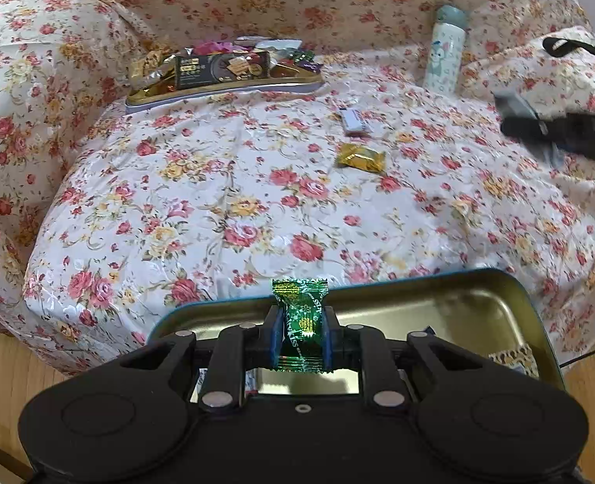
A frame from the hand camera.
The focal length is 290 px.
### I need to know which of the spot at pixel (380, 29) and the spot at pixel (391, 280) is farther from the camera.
the spot at pixel (380, 29)

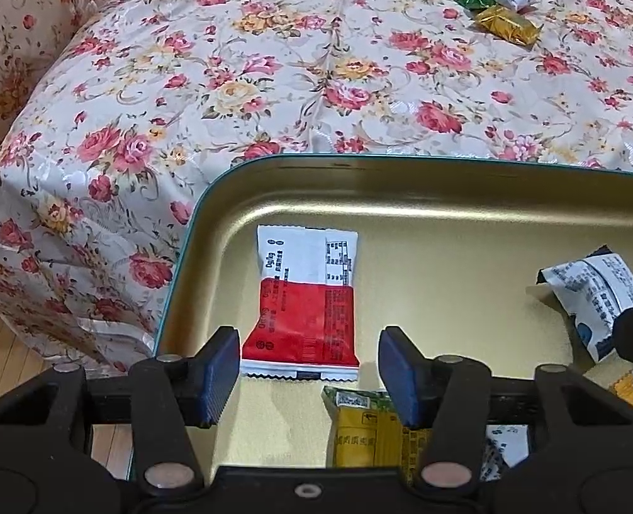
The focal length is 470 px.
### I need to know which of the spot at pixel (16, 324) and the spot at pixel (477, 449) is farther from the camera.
the spot at pixel (16, 324)

